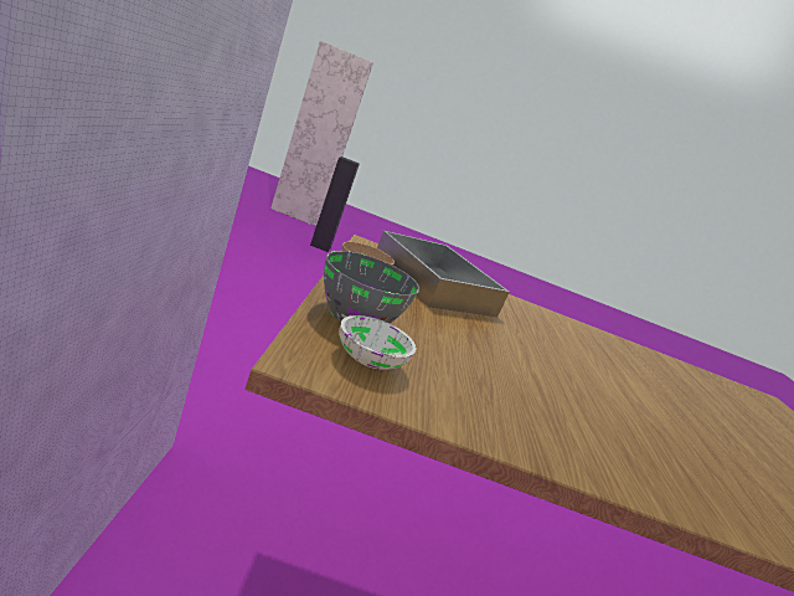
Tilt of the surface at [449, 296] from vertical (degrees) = 0
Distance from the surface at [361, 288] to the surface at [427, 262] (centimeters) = 55
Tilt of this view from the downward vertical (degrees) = 71
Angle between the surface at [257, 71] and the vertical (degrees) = 0
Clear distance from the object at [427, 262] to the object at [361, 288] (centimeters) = 13
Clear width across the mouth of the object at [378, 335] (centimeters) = 10
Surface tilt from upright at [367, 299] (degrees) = 13
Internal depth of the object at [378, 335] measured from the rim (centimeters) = 4
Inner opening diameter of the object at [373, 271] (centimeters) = 15
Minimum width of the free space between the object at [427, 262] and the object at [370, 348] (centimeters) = 26
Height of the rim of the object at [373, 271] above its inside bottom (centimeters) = 7
